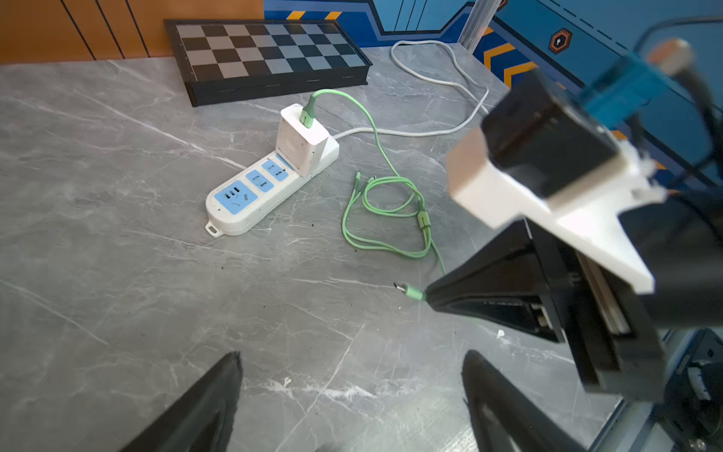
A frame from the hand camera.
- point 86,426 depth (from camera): 19.2 centimeters
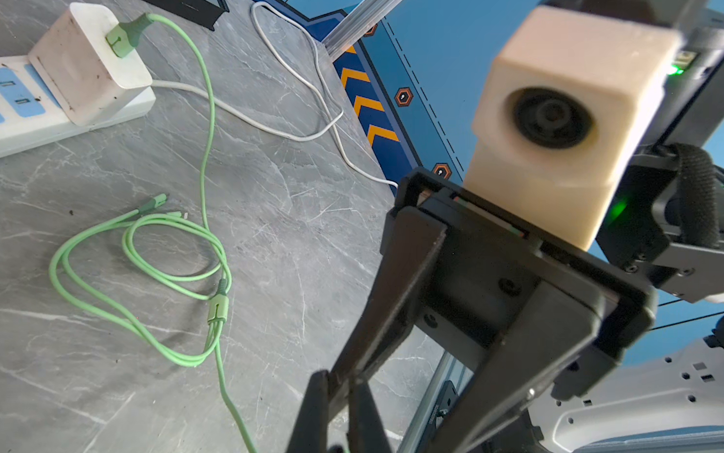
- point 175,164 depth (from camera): 30.8 centimeters
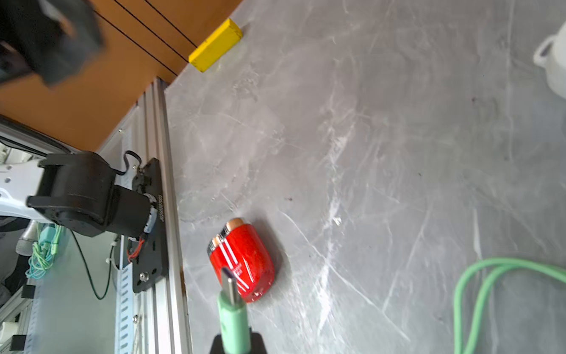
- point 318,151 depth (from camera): 28.8 centimeters
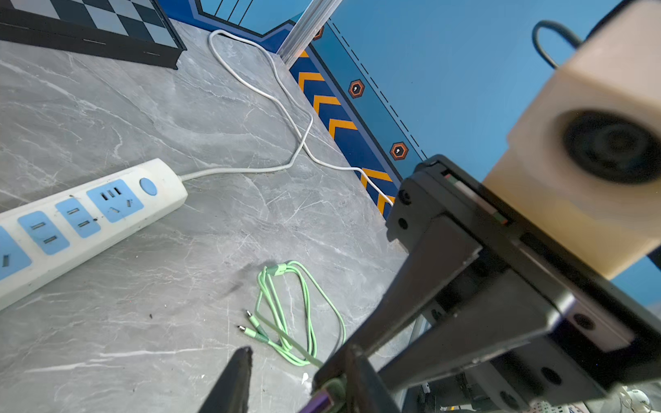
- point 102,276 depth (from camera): 21.8 centimeters
